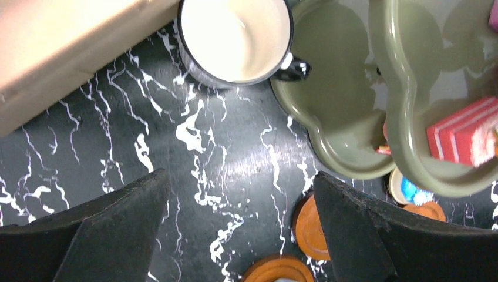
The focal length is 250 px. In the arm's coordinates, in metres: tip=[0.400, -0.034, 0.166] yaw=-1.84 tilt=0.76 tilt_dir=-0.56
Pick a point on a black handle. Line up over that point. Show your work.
Black handle: pixel (296, 73)
Where the gripper would land: (207, 139)
Gap right in the image ≈ 0.068 m
Gap up in the image ≈ 0.067 m
Image right, in the arm's axes = (cos(yaw), sin(yaw)) = (cos(-1.84), sin(-1.84)) = (-0.266, -0.964)
Image up, in the arm's axes = (-sin(yaw), cos(yaw)) = (0.964, -0.266)
Move = gap right × image right + gap up × image up = 0.068 × (-0.266, -0.964) + 0.067 × (0.964, -0.266) = (0.046, -0.083) m
Goal = tip + move = (0.400, -0.034) + (0.046, -0.083) = (0.446, -0.117) m
Distance to move = √(0.046² + (-0.083)²) = 0.095 m
Already lined up (within 0.02 m)? 0.095 ≥ 0.02, so no
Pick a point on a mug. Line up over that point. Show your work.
Mug: pixel (235, 32)
Where the gripper would land: (207, 139)
Gap right in the image ≈ 0.012 m
Gap up in the image ≈ 0.095 m
Image right, in the arm's axes = (cos(yaw), sin(yaw)) = (cos(-1.84), sin(-1.84)) = (-0.266, -0.964)
Image up, in the arm's axes = (-sin(yaw), cos(yaw)) = (0.964, -0.266)
Move = gap right × image right + gap up × image up = 0.012 × (-0.266, -0.964) + 0.095 × (0.964, -0.266) = (0.088, -0.037) m
Goal = tip + move = (0.400, -0.034) + (0.088, -0.037) = (0.488, -0.071) m
Distance to move = √(0.088² + (-0.037)²) = 0.095 m
Already lined up (within 0.02 m)? 0.095 ≥ 0.02, so no
